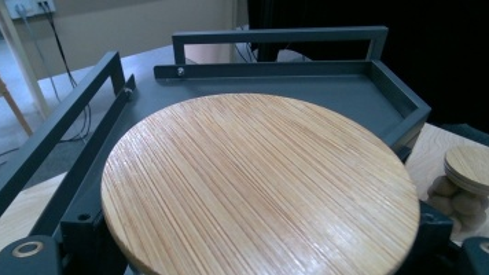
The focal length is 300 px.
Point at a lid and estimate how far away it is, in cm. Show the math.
Position in the image: (260, 200)
Edge pixels: (103, 211), (419, 211)
Apparent size = 419 - 103 = 316 px
Actual size: about 7.1 cm
Distance from the camera = focal length * actual size / apparent size = 300 * 7.1 / 316 = 6.7 cm
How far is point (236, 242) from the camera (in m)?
0.06
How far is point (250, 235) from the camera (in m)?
0.06
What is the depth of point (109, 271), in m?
0.08
